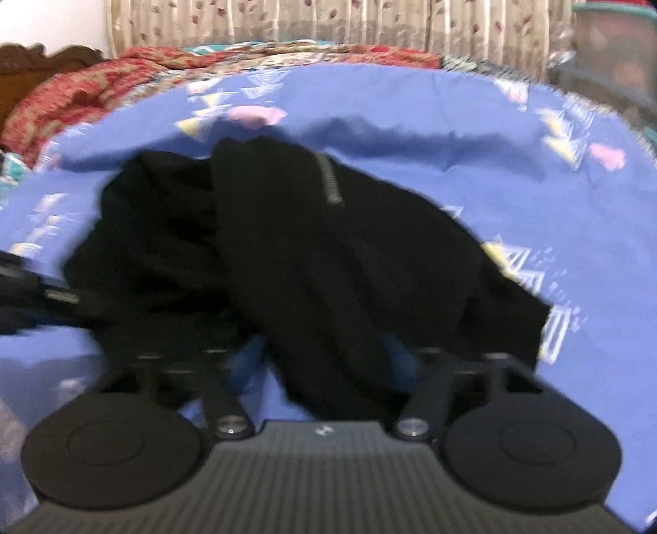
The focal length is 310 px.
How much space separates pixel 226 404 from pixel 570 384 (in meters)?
0.217

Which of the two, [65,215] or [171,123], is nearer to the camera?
[65,215]

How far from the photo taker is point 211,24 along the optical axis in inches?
36.29

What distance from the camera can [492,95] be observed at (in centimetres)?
42.0

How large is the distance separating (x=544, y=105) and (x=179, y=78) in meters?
0.802

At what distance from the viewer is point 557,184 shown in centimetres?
34.9

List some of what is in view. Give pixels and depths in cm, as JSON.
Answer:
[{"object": "blue patterned bedsheet", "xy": [472, 123], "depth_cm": 39.1}]

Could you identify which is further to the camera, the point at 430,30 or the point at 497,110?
the point at 430,30

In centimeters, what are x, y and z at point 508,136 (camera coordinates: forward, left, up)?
(38.0, -28.8, 20.4)

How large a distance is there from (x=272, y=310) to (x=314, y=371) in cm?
3.5

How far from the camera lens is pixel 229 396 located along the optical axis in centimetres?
6.7

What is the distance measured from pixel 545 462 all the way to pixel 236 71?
2.409 ft

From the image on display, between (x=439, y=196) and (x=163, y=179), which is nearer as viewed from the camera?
(x=163, y=179)

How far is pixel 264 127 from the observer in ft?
1.375

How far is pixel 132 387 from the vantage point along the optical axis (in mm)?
72

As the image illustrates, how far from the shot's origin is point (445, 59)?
1.956 ft

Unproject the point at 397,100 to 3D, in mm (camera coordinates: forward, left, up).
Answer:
(413, -117, 260)

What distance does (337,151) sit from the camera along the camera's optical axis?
41.6 centimetres
